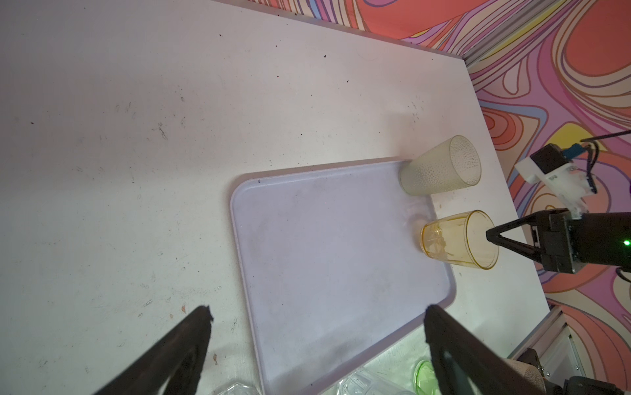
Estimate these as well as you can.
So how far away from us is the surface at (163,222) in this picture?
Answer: 25.5 centimetres
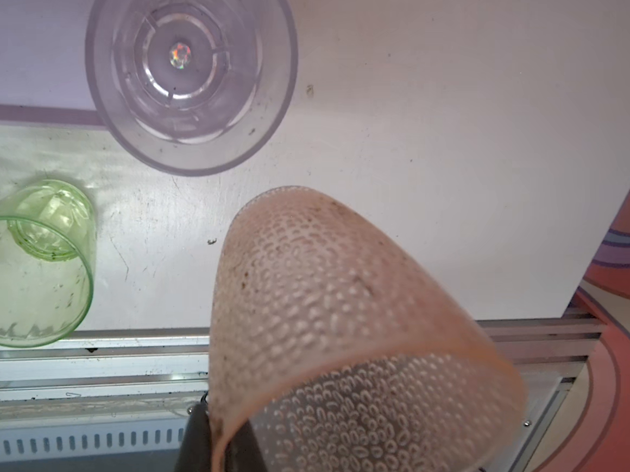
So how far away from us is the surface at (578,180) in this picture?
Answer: 38.1 centimetres
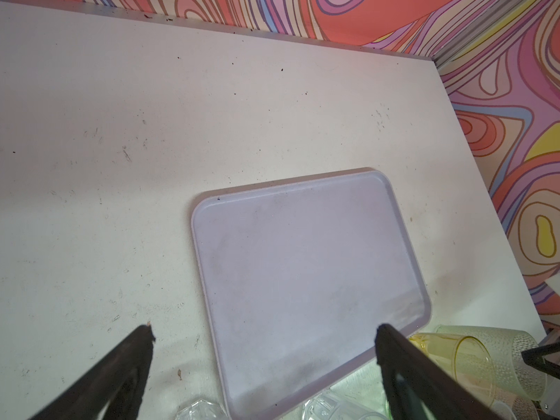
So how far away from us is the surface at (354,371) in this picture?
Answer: 35.0 centimetres
